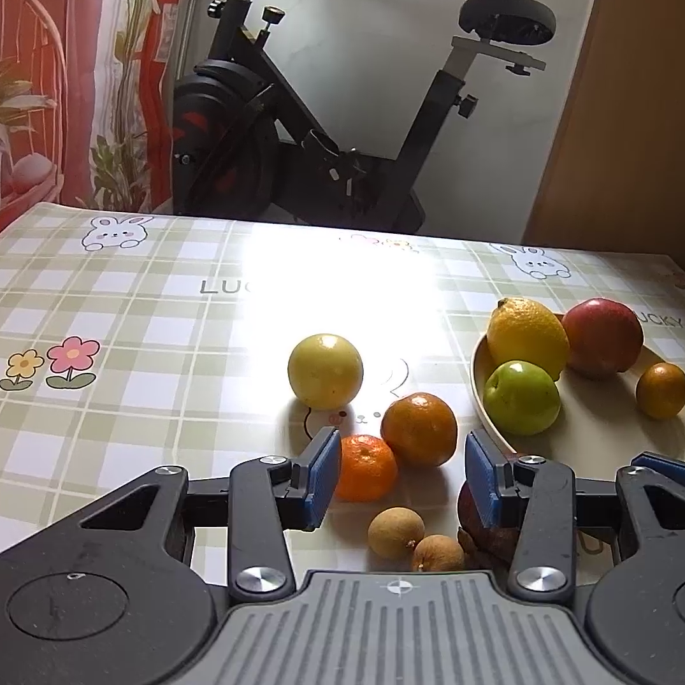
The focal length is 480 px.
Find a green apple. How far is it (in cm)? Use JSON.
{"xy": [522, 395], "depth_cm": 27.4}
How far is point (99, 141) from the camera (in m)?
0.71
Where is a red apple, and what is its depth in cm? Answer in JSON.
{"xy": [603, 329], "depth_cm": 32.8}
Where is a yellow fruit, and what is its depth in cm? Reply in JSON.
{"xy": [525, 331], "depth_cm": 30.5}
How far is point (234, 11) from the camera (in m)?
0.93
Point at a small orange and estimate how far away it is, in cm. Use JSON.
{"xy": [366, 458], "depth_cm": 22.9}
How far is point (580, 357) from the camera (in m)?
0.34
